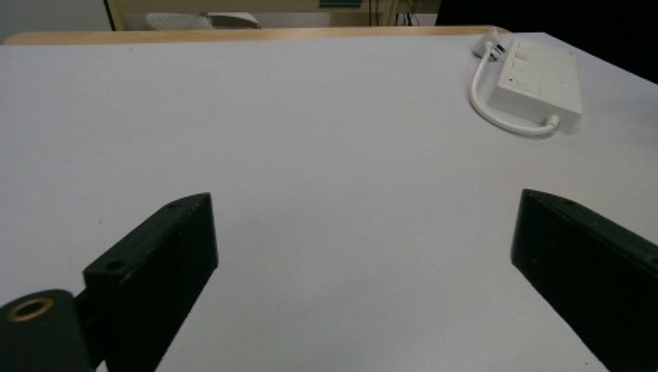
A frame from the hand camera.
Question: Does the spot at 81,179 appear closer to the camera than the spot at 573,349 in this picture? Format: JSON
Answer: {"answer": false}

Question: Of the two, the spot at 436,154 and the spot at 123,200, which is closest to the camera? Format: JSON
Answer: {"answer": "spot at 123,200"}

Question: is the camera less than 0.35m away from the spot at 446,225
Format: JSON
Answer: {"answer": true}

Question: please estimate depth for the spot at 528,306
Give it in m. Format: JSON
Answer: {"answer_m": 0.190}

